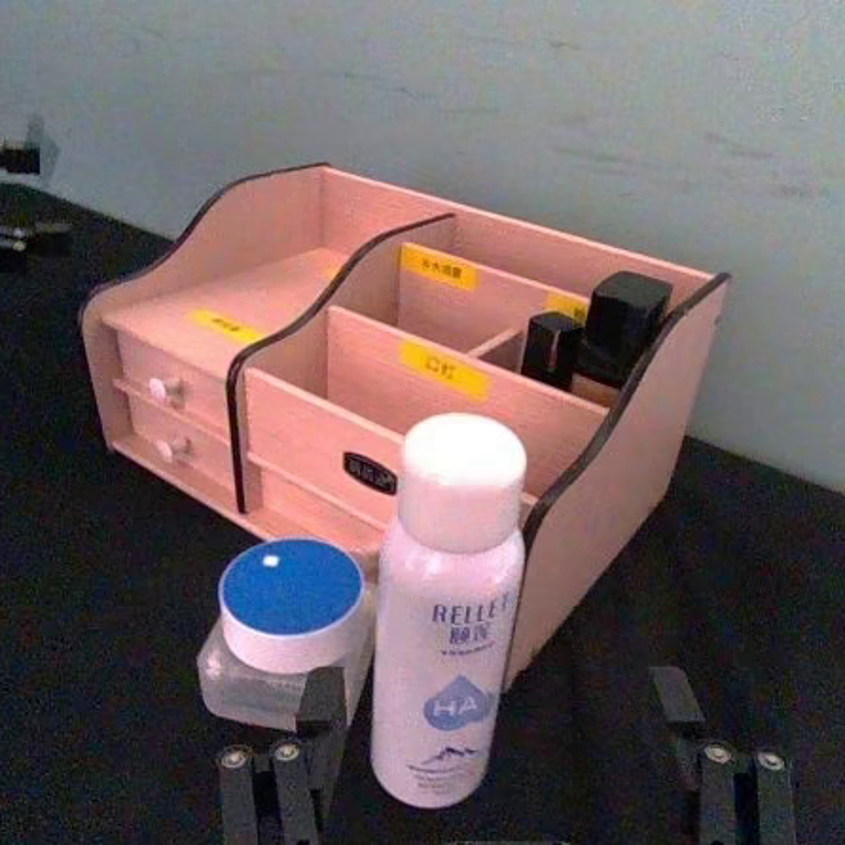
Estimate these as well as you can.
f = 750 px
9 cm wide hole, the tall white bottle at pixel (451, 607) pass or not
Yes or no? yes
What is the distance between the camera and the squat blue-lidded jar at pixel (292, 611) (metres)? 0.270 m or so.
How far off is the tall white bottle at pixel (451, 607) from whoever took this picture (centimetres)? The depth is 21.2 cm.
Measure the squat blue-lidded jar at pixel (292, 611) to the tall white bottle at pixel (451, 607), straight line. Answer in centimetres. approx 8.3 cm
